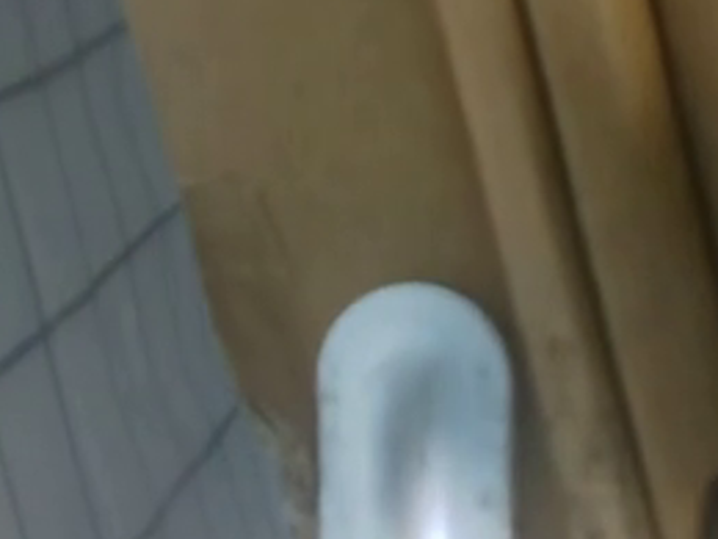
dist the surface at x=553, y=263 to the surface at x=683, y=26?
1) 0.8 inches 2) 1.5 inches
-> 1)
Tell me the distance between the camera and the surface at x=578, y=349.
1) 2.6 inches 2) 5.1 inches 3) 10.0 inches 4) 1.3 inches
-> 2)
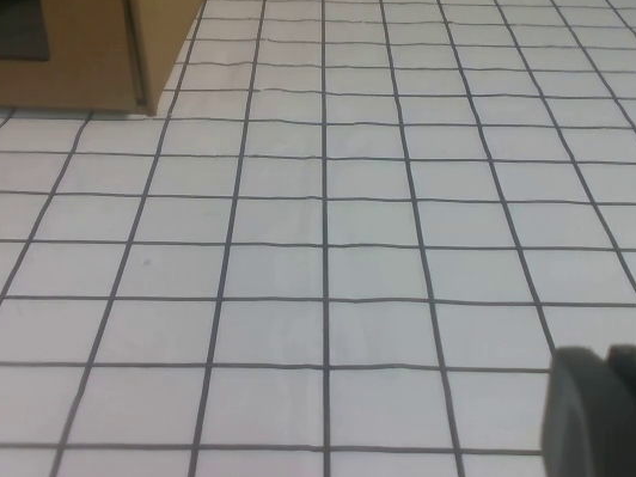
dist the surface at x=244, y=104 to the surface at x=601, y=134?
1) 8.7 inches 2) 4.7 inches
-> 1)
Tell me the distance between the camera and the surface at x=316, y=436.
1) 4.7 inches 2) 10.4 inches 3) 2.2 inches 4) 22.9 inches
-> 2)
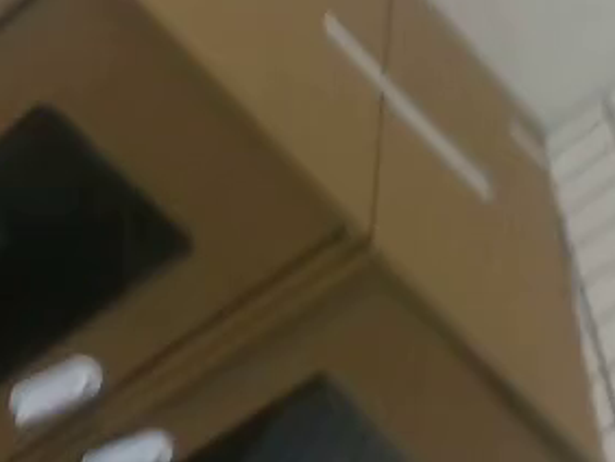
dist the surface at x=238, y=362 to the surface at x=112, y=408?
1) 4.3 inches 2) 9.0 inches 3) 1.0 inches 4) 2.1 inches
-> 4)
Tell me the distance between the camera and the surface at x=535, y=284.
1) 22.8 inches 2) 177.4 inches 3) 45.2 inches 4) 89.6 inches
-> 1)
